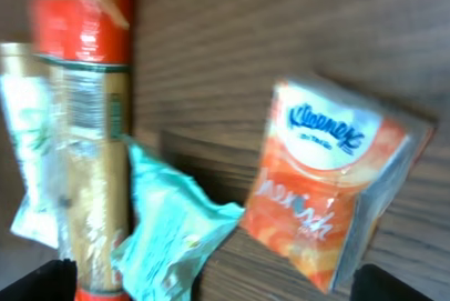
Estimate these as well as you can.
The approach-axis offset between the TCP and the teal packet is 9.4 centimeters.
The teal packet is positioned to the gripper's left.
